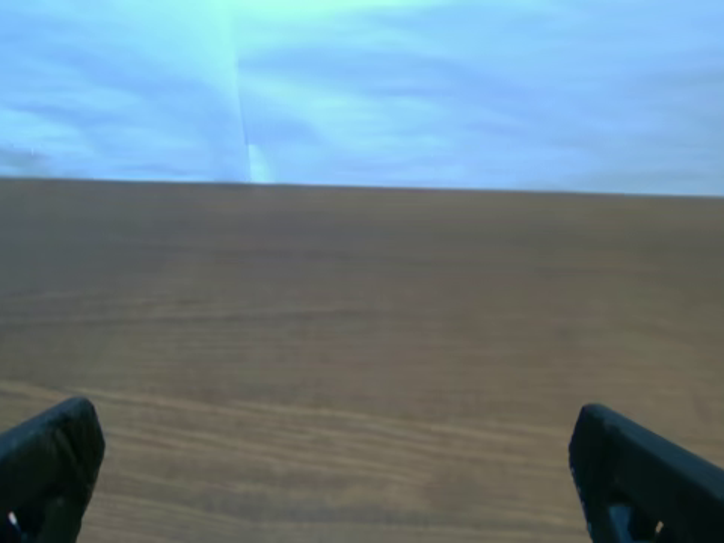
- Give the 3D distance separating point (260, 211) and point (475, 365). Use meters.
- It comes to 0.354 m.
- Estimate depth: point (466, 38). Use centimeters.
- Maybe 56.9 cm.
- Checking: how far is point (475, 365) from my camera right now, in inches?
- About 16.8 in from the camera.
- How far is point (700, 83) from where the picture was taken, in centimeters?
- 57.7 cm, roughly.
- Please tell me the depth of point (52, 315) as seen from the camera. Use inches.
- It's about 18.8 in away.
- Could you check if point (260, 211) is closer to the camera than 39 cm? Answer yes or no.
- No.
